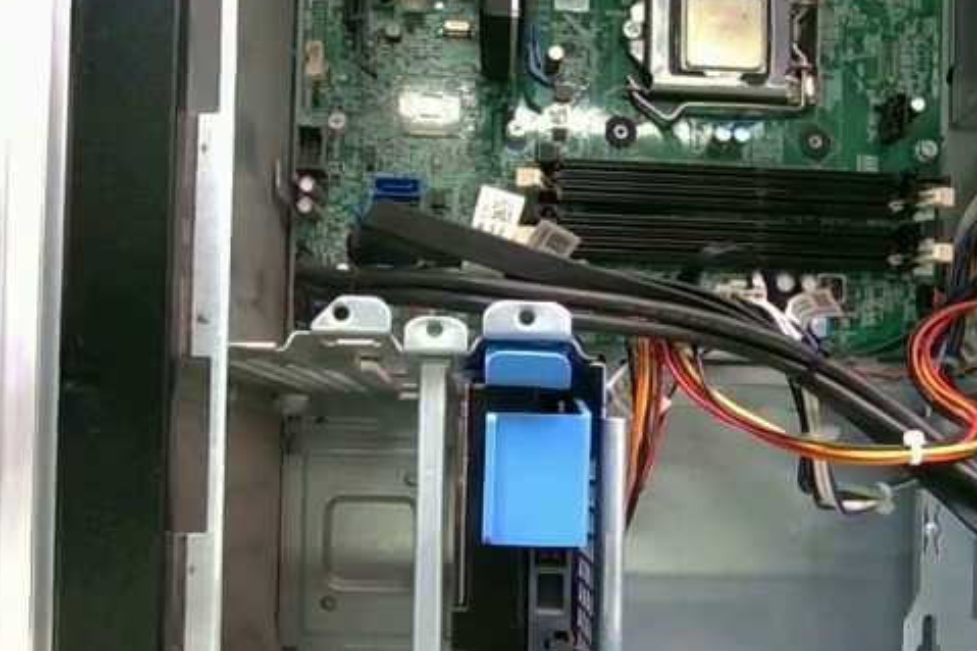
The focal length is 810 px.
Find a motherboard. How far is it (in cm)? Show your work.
Location: (723, 107)
Opposite edges: (297, 134), (941, 145)
Size in the image = √((941 − 297)² + (145 − 134)²) = 644 px
Physical size ≈ 24.3 cm
Distance from the camera = focal length × physical size ÷ size in the image = 810 × 24.3 ÷ 644 = 30.6 cm
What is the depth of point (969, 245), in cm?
30.0
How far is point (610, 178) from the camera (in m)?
0.29
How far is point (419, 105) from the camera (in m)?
0.30
